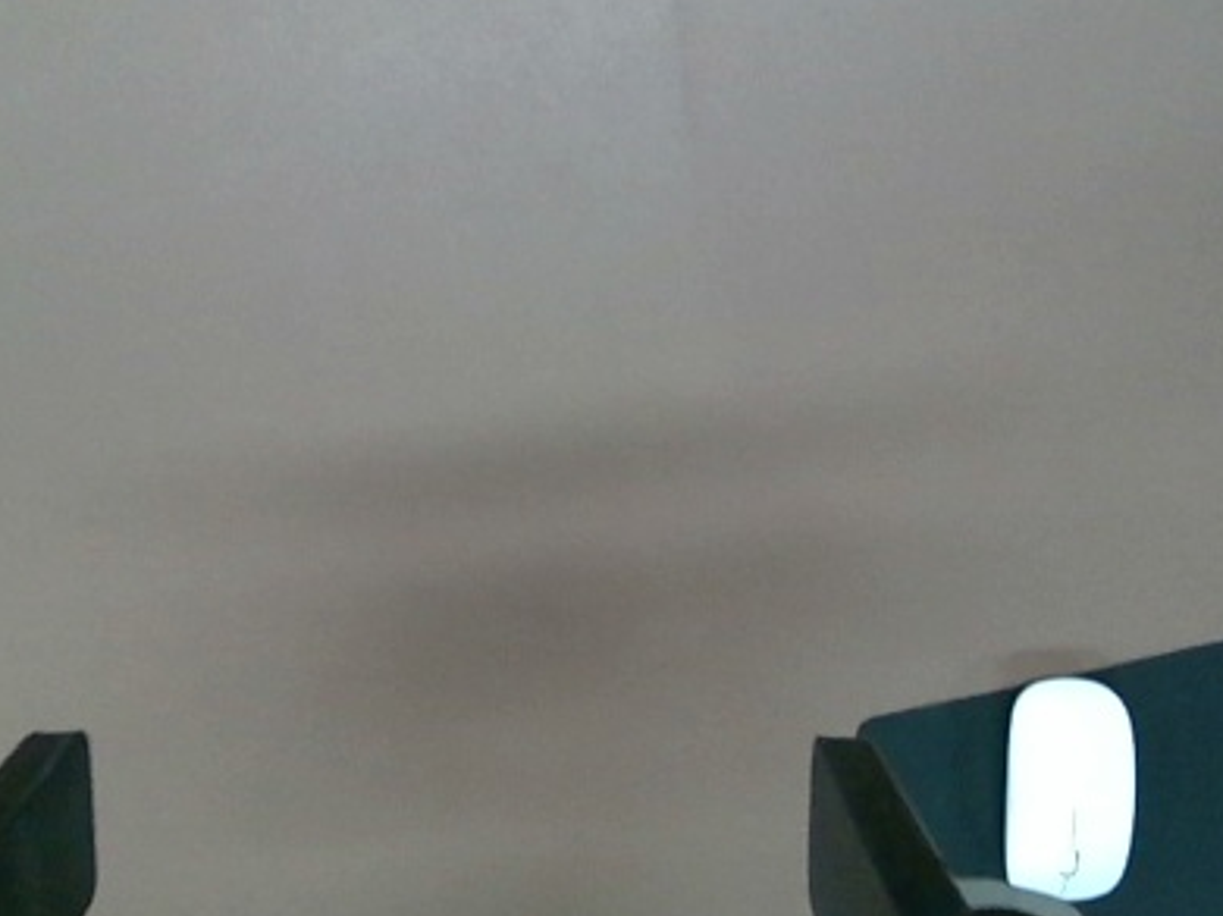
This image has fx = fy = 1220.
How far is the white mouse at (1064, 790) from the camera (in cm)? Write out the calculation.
Physical size ≈ 5.7 cm
Opposite edges: (1008, 790), (1133, 790)
Apparent size = 1133 - 1008 = 125 px
Distance = focal length × physical size / apparent size = 1220 × 5.7 / 125 = 55.6 cm
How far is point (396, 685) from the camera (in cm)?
59.9
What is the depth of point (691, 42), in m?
0.556
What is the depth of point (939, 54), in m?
0.551
